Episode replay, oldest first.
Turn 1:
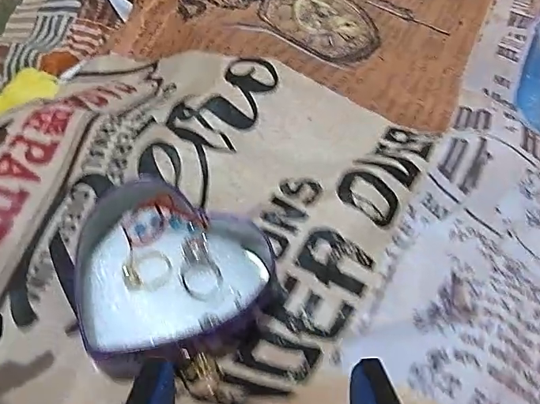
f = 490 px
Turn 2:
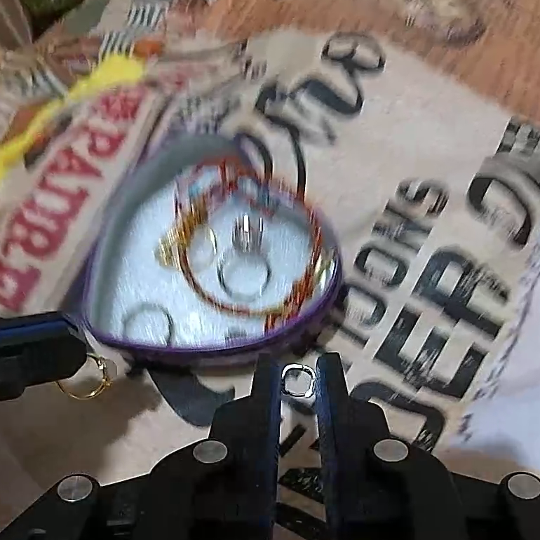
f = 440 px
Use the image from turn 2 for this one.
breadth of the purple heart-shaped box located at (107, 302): 9 centimeters.
